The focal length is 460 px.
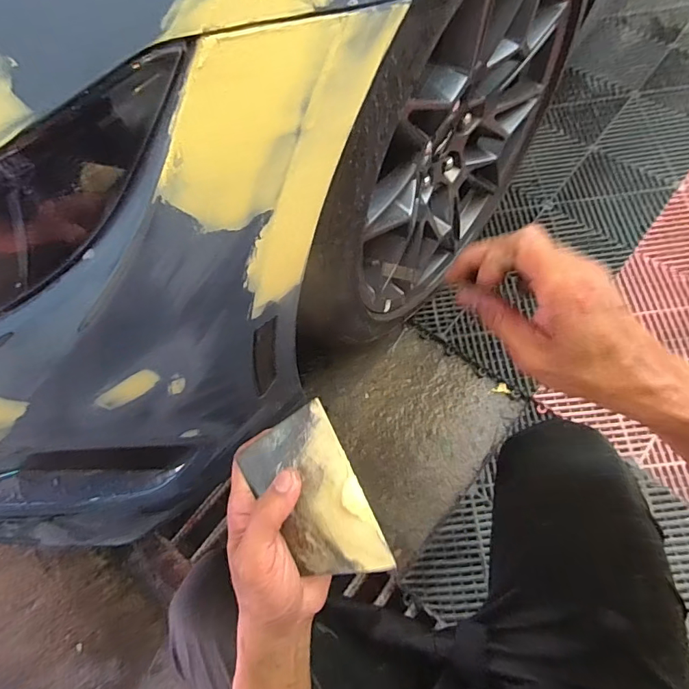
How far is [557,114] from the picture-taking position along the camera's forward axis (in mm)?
1093

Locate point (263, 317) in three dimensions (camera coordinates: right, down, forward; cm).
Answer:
(-7.4, -2.5, 41.9)

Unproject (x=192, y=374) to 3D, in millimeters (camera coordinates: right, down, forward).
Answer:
(-134, 26, 404)

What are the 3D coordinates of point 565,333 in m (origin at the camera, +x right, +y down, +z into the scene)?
(0.135, -0.007, 0.280)

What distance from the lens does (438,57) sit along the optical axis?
1.718 ft

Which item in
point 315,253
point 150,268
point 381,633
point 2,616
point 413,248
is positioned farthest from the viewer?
point 2,616

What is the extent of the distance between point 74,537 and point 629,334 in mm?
745

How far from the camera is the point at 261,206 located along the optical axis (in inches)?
12.89

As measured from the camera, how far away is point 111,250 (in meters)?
0.282

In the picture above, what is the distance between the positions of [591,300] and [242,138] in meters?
0.234

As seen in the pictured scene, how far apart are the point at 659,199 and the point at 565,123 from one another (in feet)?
0.919

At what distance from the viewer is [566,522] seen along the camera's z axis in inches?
17.01

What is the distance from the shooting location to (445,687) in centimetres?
50.7

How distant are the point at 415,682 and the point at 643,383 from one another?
505mm

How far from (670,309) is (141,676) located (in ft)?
3.871

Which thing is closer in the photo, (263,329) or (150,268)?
(150,268)

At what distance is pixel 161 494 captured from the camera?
2.109ft

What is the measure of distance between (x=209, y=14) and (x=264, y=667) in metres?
0.426

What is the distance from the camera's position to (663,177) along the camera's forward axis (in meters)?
1.002

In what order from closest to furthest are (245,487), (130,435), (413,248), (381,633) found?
(245,487), (130,435), (381,633), (413,248)

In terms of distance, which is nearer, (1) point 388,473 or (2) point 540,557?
(2) point 540,557

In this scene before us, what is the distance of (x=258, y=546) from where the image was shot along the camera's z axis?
1.006 ft

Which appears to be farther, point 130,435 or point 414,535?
point 414,535
